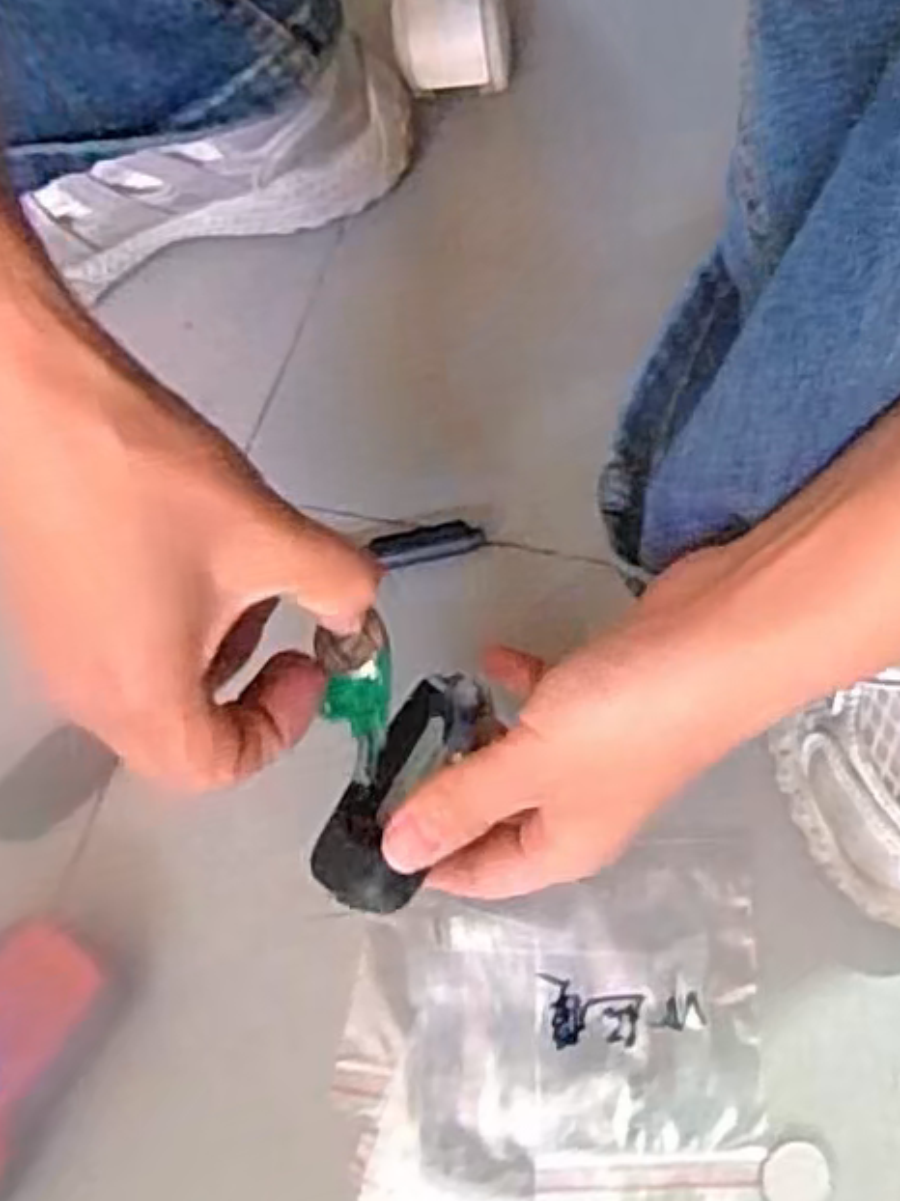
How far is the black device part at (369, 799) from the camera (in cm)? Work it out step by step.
Endpoints: (464, 674), (344, 906)
Physical span ≈ 7.3 cm
Span in the image = √((464 − 344)² + (906 − 674)²) = 261 px
Focal length ≈ 1160 px
Depth = focal length × physical span ÷ span in the image = 1160 × 7.3 ÷ 261 = 32.4 cm
